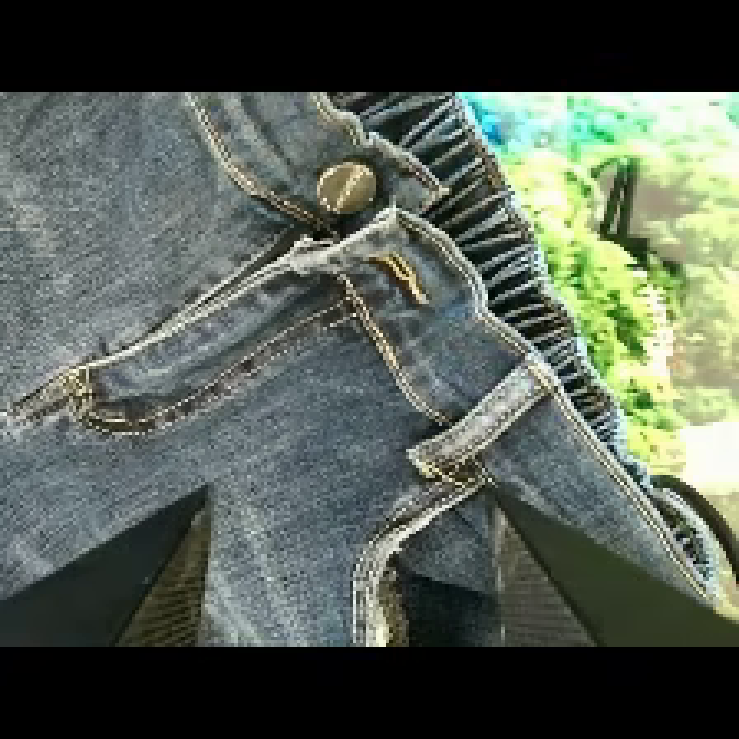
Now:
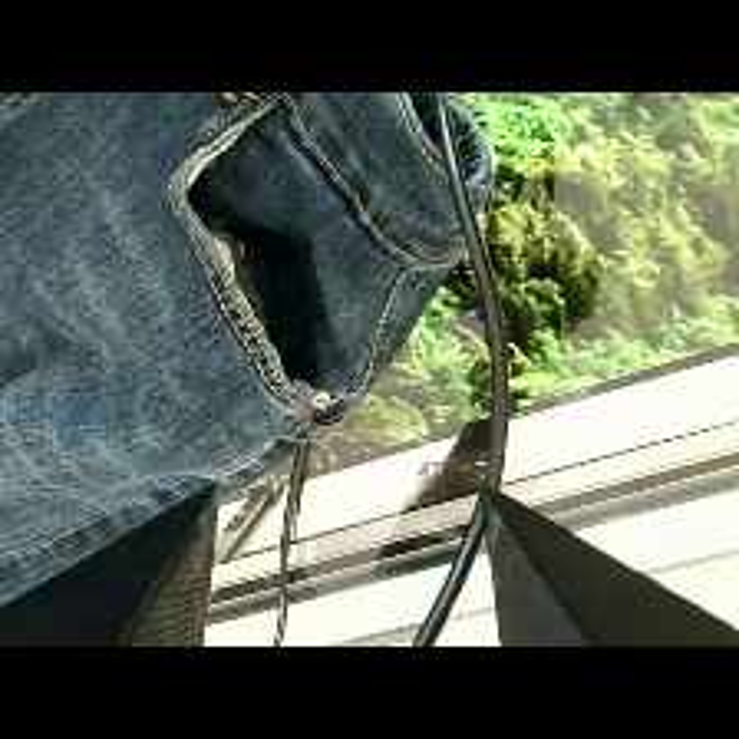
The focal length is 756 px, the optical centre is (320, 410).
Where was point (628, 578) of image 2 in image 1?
on the gripper
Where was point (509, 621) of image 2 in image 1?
on the gripper
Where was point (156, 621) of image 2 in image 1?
on the gripper
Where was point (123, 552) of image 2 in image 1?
on the gripper
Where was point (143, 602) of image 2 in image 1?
on the gripper
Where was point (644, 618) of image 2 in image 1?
on the gripper
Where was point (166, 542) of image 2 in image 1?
on the gripper
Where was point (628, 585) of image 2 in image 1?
on the gripper
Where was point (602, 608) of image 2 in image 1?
on the gripper
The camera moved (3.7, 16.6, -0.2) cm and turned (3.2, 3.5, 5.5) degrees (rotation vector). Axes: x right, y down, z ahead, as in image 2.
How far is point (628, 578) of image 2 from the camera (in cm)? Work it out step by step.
Same point in image 1: it moves with the camera, so can't triangulate
Depth by eye ≈ 12.1 cm
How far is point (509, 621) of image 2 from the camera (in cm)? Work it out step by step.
Same point in image 1: it moves with the camera, so can't triangulate
Depth by eye ≈ 14.8 cm
